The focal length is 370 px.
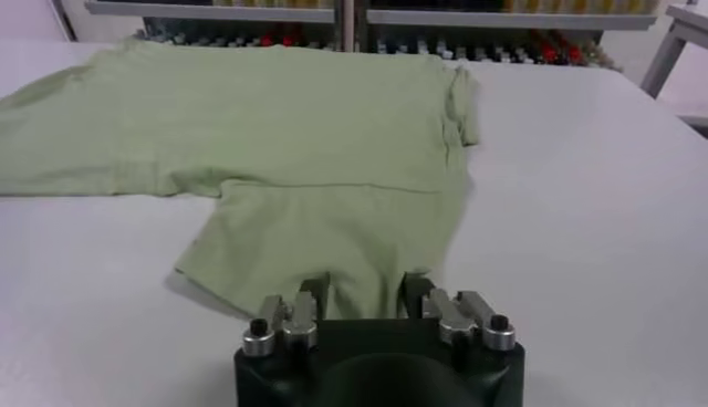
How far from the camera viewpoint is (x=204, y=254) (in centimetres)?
24.7

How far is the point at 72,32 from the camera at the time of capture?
4.160ft

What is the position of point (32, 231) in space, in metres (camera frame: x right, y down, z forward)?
(-0.246, 0.018, 0.275)

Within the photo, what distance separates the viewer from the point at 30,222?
0.282 meters

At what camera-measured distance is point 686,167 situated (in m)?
0.352

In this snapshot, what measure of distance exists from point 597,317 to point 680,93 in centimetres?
225.7

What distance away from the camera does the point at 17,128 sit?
1.301 ft

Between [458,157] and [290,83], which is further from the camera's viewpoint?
[290,83]

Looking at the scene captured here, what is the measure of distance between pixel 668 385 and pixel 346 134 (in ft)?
1.034

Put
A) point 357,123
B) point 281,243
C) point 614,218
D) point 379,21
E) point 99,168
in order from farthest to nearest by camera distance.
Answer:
point 379,21 → point 357,123 → point 99,168 → point 614,218 → point 281,243

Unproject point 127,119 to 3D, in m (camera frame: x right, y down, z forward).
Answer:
(-0.262, -0.100, 0.415)

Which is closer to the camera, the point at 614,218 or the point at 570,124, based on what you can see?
the point at 614,218

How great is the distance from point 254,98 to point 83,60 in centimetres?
33.6

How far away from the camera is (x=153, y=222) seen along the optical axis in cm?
28.3

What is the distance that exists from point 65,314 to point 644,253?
15.37 inches

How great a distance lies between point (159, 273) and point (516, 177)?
302 mm

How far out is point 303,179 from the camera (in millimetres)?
319

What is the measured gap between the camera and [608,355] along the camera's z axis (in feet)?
0.676

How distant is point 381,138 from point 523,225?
0.165m

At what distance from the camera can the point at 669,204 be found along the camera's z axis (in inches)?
12.22

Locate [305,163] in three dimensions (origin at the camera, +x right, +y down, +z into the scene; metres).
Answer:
(-0.049, -0.042, 0.343)

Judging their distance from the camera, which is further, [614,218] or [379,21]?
[379,21]

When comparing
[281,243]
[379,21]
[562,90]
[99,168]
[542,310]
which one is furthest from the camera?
[379,21]
